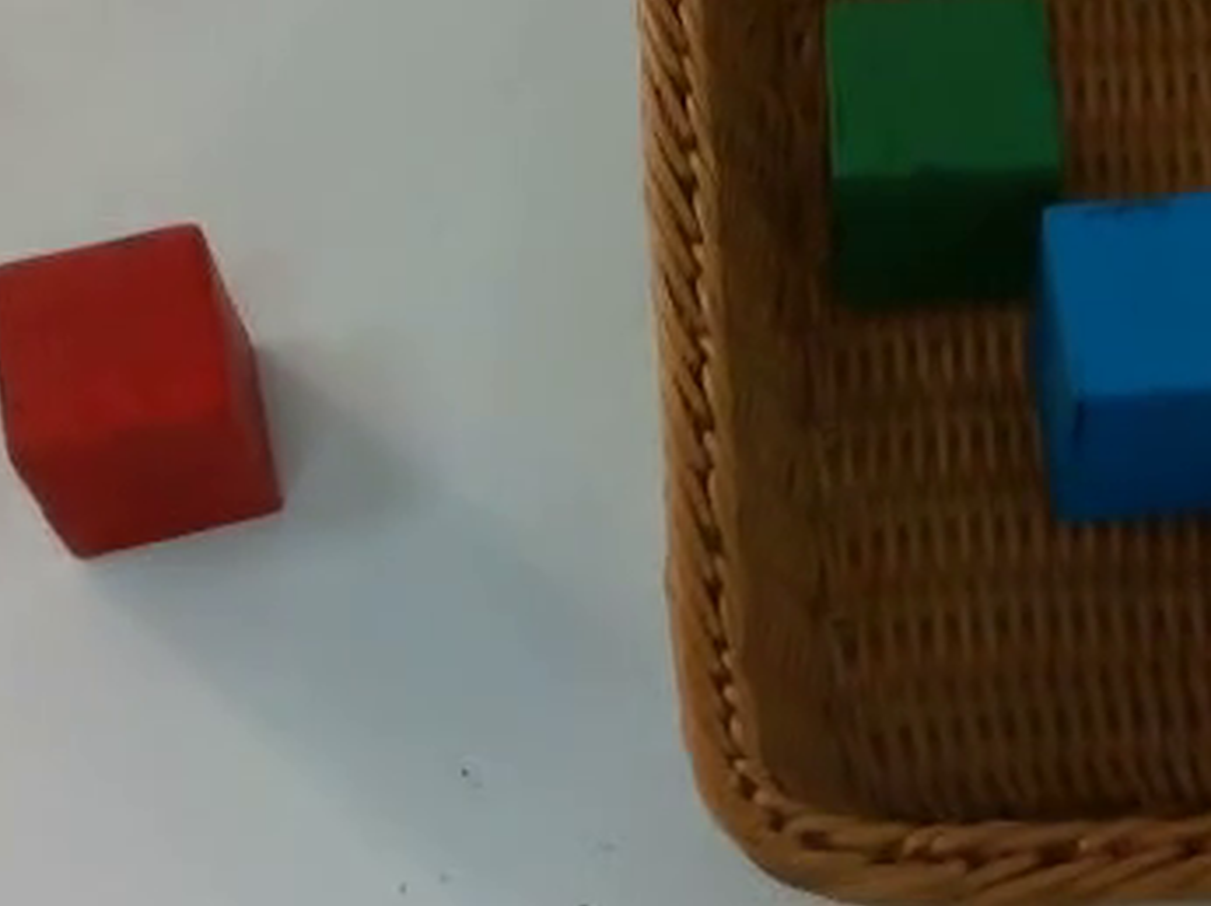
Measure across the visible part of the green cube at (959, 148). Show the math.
Actual size ≈ 4.9 cm
Edges: (832, 151), (1063, 146)
Apparent size = √((1063 − 832)² + (151 − 146)²) = 231 px
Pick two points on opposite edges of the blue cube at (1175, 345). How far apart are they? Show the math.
Actual size ≈ 6.7 cm
Edges: (1163, 202), (1190, 512)
Apparent size = √((1190 − 1163)² + (512 − 202)²) = 311 px
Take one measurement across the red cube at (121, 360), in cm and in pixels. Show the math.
Actual size ≈ 6.6 cm
Edges: (96, 247), (160, 537)
Apparent size = √((160 − 96)² + (537 − 247)²) = 297 px
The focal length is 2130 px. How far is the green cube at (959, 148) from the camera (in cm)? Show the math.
Distance from the camera = focal length × actual size / apparent size = 2130 × 4.9 / 231 = 45.2 cm
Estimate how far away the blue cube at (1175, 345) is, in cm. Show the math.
Distance from the camera = focal length × actual size / apparent size = 2130 × 6.7 / 311 = 45.9 cm
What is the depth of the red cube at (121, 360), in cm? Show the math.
Distance from the camera = focal length × actual size / apparent size = 2130 × 6.6 / 297 = 47.3 cm
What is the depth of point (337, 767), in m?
0.46
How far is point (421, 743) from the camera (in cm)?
46.3
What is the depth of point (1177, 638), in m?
0.45
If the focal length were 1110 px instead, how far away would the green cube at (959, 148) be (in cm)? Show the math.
Distance from the camera = focal length × actual size / apparent size = 1110 × 4.9 / 231 = 23.5 cm
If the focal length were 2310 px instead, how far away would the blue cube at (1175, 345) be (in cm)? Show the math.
Distance from the camera = focal length × actual size / apparent size = 2310 × 6.7 / 311 = 49.8 cm
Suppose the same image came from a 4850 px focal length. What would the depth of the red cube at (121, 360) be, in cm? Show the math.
Distance from the camera = focal length × actual size / apparent size = 4850 × 6.6 / 297 = 107.8 cm
